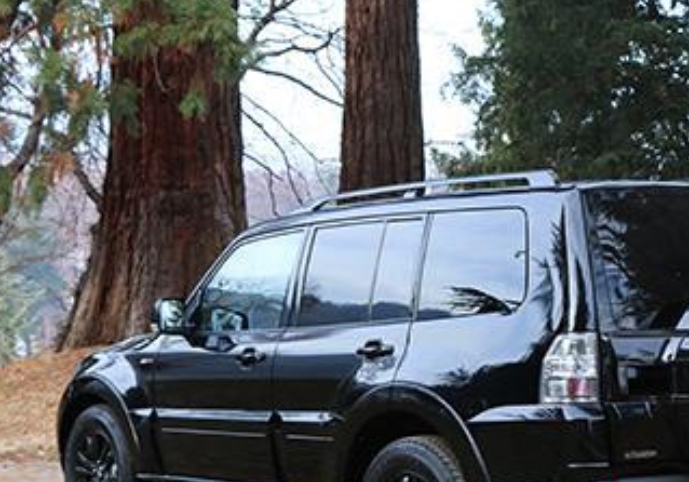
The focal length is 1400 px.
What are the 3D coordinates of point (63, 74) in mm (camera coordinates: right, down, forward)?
(-2661, -1576, 13427)

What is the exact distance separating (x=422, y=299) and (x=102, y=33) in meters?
7.73

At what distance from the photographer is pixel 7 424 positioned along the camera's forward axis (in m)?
14.6

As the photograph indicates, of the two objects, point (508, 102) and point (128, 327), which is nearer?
point (128, 327)

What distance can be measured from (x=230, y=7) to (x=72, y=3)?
1.49m

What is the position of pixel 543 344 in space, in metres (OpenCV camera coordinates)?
(0.85, 0.44, 5.95)

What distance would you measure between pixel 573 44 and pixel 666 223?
20113 mm

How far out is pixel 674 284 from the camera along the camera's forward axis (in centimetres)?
618

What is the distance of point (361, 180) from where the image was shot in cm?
1511

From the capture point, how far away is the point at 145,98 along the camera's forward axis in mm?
16238

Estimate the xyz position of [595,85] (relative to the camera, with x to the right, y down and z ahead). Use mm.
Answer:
(4686, -2907, 26044)

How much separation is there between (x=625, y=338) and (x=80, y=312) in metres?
12.0

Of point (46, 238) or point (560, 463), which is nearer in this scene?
point (560, 463)

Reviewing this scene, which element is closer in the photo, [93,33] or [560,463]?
[560,463]

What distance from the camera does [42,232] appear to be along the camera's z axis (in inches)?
1487

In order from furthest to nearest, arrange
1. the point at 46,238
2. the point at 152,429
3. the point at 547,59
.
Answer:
the point at 46,238
the point at 547,59
the point at 152,429

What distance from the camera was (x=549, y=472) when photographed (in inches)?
230

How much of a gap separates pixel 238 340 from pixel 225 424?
1.53 feet

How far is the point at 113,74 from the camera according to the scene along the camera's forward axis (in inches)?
593

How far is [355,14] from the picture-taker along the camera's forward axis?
50.2 ft

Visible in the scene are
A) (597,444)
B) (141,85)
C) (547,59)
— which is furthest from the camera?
(547,59)

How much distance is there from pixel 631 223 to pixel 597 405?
0.91 m

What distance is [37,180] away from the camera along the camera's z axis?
46.1 ft
